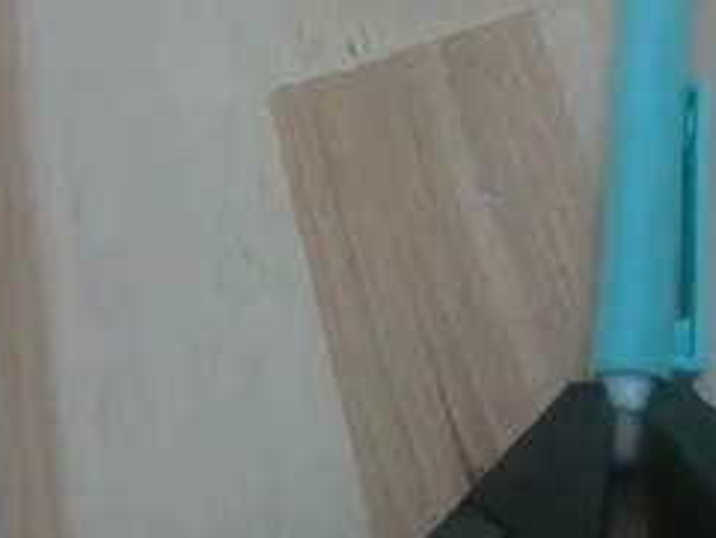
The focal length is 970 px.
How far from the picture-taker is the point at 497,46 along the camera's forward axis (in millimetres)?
126

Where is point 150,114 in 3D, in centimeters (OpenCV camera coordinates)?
(-2.7, -2.1, 13.6)

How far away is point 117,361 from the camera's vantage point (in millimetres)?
126

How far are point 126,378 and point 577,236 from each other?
2.28 inches

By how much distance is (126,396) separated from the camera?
0.124 metres

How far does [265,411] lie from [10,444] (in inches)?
1.25

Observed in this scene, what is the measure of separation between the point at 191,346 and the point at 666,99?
66 millimetres

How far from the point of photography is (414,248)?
120 mm

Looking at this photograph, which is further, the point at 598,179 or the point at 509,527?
the point at 598,179

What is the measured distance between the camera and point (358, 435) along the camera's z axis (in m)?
0.115

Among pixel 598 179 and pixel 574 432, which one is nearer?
pixel 574 432

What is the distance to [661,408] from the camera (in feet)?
0.311

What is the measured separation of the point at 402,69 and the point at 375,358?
0.129 feet

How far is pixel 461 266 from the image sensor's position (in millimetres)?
118

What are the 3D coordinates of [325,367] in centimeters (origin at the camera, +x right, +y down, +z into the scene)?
(-0.3, 1.2, 11.8)

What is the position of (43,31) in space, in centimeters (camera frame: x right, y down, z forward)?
(-4.3, -3.4, 14.5)

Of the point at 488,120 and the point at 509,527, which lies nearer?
the point at 509,527

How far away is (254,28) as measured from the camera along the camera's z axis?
0.137 m

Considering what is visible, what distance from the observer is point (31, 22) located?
0.479ft

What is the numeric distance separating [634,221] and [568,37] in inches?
1.17

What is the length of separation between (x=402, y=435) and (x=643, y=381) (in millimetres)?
29
